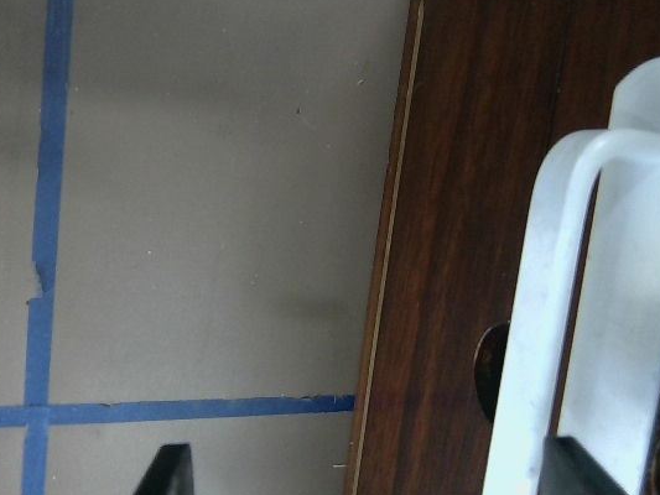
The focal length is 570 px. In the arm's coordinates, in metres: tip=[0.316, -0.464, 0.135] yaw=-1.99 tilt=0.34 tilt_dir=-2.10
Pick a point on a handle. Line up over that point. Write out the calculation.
Handle: at (646, 160)
Going straight down, the gripper lands at: (254, 325)
Offset right in the picture ≈ 0.074 m
Offset up in the picture ≈ 0.080 m
Picture right, in the arm's axes = (cos(yaw), sin(yaw)) = (cos(-1.99), sin(-1.99)) = (-0.407, -0.913)
Picture up, in the arm's axes = (-sin(yaw), cos(yaw)) = (0.913, -0.407)
Move = offset right × picture right + offset up × picture up = 0.074 × (-0.407, -0.913) + 0.080 × (0.913, -0.407) = (0.043, -0.100) m
Target = tip + move = (0.316, -0.464) + (0.043, -0.100) = (0.359, -0.564) m
Length of the move = √(0.043² + (-0.100)²) = 0.109 m
Lined up before moving (within 0.02 m)? 0.109 ≥ 0.02, so no
